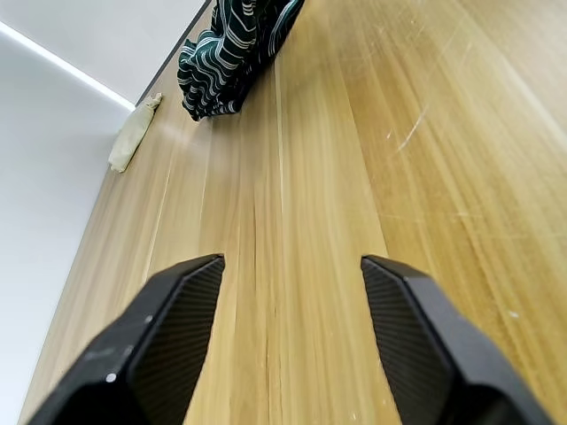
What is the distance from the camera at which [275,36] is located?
12.62 inches

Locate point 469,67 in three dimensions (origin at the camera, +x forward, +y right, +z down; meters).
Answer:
(0.155, 0.106, -0.095)

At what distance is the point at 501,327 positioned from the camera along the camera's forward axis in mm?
107

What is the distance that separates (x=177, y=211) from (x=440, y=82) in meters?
0.327

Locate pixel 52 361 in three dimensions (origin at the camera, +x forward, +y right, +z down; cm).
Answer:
(49.9, -44.2, 24.5)

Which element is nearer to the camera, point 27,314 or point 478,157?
point 478,157

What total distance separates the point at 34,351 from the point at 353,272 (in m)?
0.767

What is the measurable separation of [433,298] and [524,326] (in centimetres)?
7.2

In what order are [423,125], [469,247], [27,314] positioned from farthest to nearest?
[27,314] > [423,125] > [469,247]

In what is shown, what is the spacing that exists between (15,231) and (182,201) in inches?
21.36

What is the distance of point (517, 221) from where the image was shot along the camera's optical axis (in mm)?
115

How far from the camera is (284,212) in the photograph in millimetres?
226

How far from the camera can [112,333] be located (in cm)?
5.7

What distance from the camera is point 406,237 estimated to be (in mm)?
147

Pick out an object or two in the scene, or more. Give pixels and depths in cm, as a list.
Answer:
- distant T-shirt (232, 49): 29.3 cm
- small crumpled beige scrap (134, 133): 68.0 cm

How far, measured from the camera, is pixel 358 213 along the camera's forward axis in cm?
17.4

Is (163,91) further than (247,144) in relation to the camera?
Yes

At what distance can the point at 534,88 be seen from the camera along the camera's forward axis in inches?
5.03
